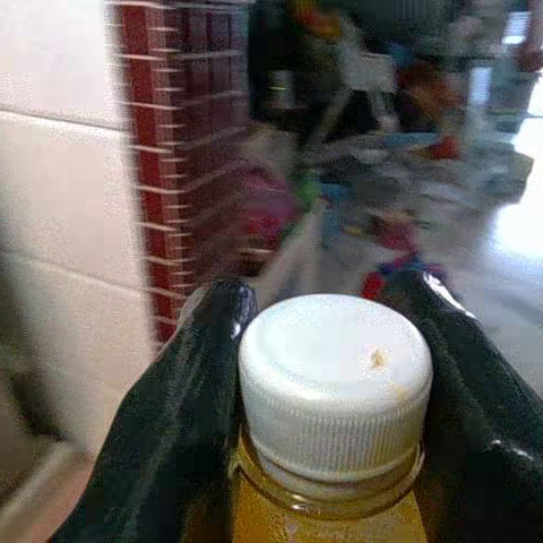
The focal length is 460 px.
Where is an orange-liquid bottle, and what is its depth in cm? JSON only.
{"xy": [336, 372], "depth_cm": 6.1}
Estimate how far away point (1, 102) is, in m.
0.569
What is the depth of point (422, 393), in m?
0.061
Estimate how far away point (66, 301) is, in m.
0.708
